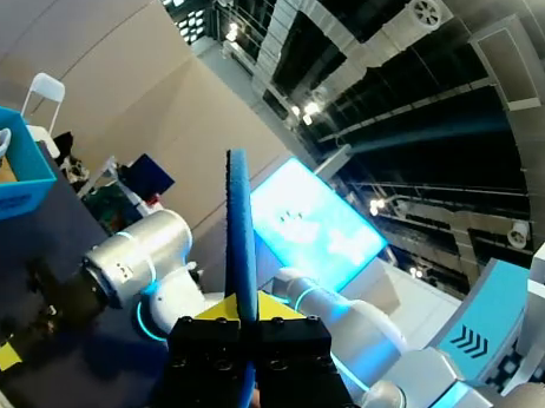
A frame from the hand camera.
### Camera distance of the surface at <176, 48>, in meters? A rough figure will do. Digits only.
2.05

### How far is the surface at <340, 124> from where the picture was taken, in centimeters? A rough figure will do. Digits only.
738

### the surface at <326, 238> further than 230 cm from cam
No

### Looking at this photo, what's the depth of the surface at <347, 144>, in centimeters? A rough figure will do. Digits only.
782

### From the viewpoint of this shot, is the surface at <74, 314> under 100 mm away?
No

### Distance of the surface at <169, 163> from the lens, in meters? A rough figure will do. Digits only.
2.17

